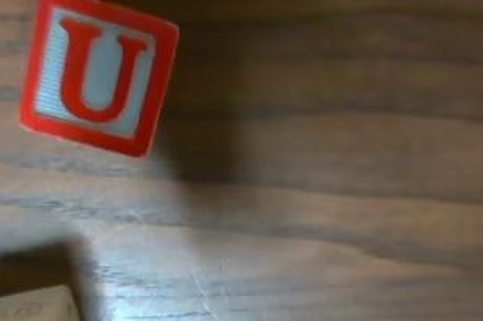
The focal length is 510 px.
Find the true width of the block seen at column 104, row 44. Answer in a sentence. The estimated width of the block seen at column 104, row 44 is 30 mm.
From where this photo was taken, how far away is the block seen at column 104, row 44? Answer in a sentence. Measured from the camera, the block seen at column 104, row 44 is 108 mm away.
